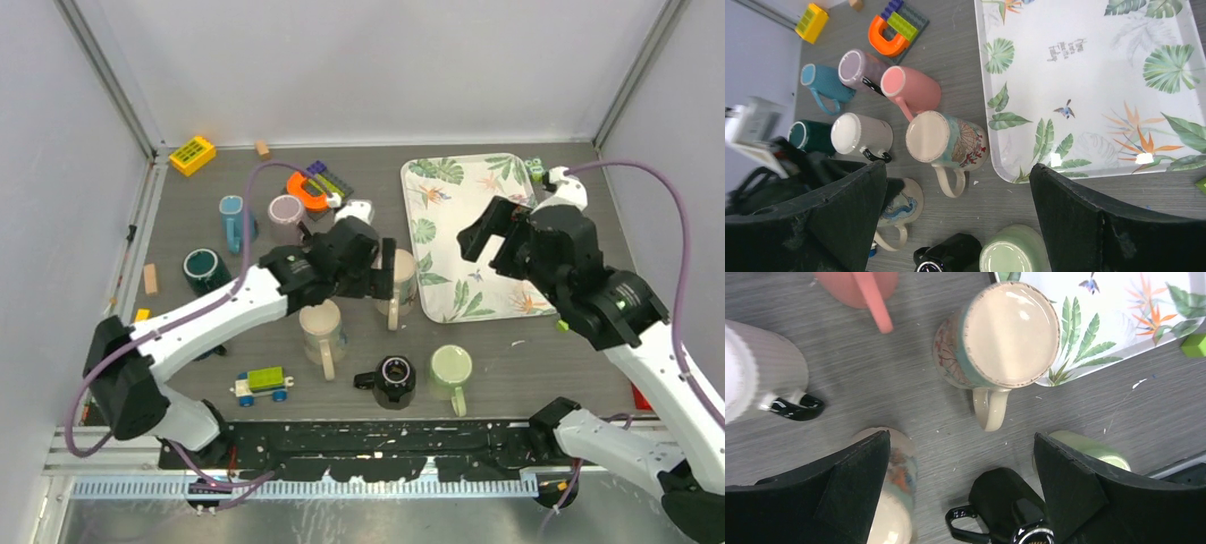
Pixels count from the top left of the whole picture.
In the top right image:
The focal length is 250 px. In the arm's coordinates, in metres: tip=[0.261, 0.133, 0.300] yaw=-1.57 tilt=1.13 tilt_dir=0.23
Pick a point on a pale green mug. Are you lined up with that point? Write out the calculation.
Pale green mug: at (1009, 256)
Where the gripper would land if lowered straight down: (1038, 180)
Offset right in the image ≈ -0.030 m
Offset up in the image ≈ -0.100 m
Image right, in the arm's axes = (cos(yaw), sin(yaw)) = (cos(-1.57), sin(-1.57)) = (0.001, -1.000)
Image up, in the arm's axes = (-sin(yaw), cos(yaw)) = (1.000, 0.001)
Move = offset right × image right + offset up × image up = -0.030 × (0.001, -1.000) + (-0.100) × (1.000, 0.001) = (-0.100, 0.030) m
New position = tip + move = (0.261, 0.133) + (-0.100, 0.030) = (0.161, 0.163) m
Length of the move = √((-0.100)² + 0.030²) = 0.104 m
Lined up (within 0.02 m)? 0.104 ≥ 0.02, so no
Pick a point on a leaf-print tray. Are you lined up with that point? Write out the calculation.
Leaf-print tray: at (1088, 68)
Where the gripper would land if lowered straight down: (1038, 180)
Offset right in the image ≈ 0.091 m
Offset up in the image ≈ 0.175 m
Image right, in the arm's axes = (cos(yaw), sin(yaw)) = (cos(-1.57), sin(-1.57)) = (0.001, -1.000)
Image up, in the arm's axes = (-sin(yaw), cos(yaw)) = (1.000, 0.001)
Move = offset right × image right + offset up × image up = 0.091 × (0.001, -1.000) + 0.175 × (1.000, 0.001) = (0.175, -0.091) m
New position = tip + move = (0.261, 0.133) + (0.175, -0.091) = (0.436, 0.042) m
Length of the move = √(0.175² + (-0.091)²) = 0.197 m
Lined up (within 0.02 m)? 0.197 ≥ 0.02, so no
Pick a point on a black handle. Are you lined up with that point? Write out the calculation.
Black handle: at (871, 155)
Where the gripper would land if lowered straight down: (1038, 180)
Offset right in the image ≈ -0.308 m
Offset up in the image ≈ 0.054 m
Image right, in the arm's axes = (cos(yaw), sin(yaw)) = (cos(-1.57), sin(-1.57)) = (0.001, -1.000)
Image up, in the arm's axes = (-sin(yaw), cos(yaw)) = (1.000, 0.001)
Move = offset right × image right + offset up × image up = -0.308 × (0.001, -1.000) + 0.054 × (1.000, 0.001) = (0.054, 0.308) m
New position = tip + move = (0.261, 0.133) + (0.054, 0.308) = (0.315, 0.441) m
Length of the move = √(0.054² + 0.308²) = 0.313 m
Lined up (within 0.02 m)? 0.313 ≥ 0.02, so no
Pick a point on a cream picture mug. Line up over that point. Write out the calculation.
Cream picture mug: at (901, 210)
Where the gripper would land if lowered straight down: (1038, 180)
Offset right in the image ≈ -0.232 m
Offset up in the image ≈ -0.050 m
Image right, in the arm's axes = (cos(yaw), sin(yaw)) = (cos(-1.57), sin(-1.57)) = (0.001, -1.000)
Image up, in the arm's axes = (-sin(yaw), cos(yaw)) = (1.000, 0.001)
Move = offset right × image right + offset up × image up = -0.232 × (0.001, -1.000) + (-0.050) × (1.000, 0.001) = (-0.050, 0.232) m
New position = tip + move = (0.261, 0.133) + (-0.050, 0.232) = (0.211, 0.365) m
Length of the move = √((-0.050)² + 0.232²) = 0.237 m
Already lined up (within 0.02 m)? 0.237 ≥ 0.02, so no
